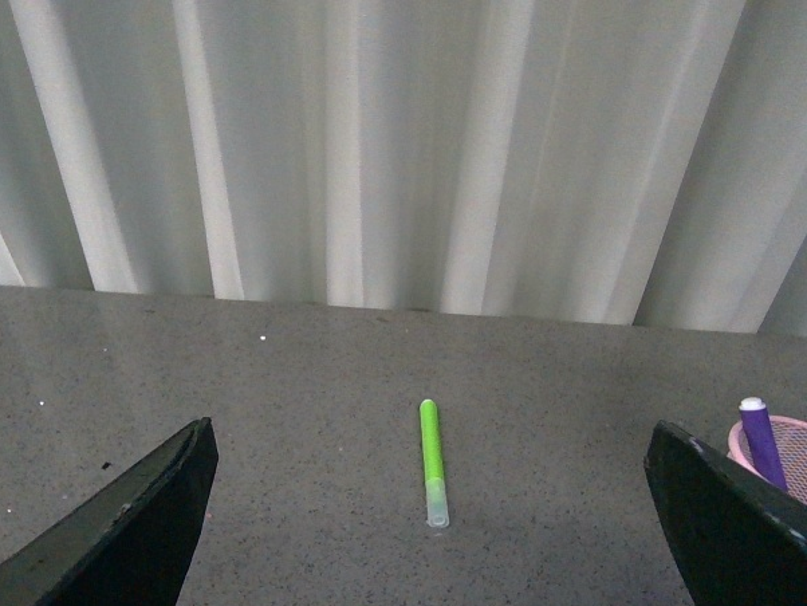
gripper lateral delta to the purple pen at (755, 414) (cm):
right: 22.4
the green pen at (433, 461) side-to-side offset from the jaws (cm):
right: 3.8
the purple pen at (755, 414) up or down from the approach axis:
down
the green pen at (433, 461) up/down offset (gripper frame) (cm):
down: 25.0
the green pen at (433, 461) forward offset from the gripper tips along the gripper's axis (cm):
25.5
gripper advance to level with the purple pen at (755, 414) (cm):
17.9
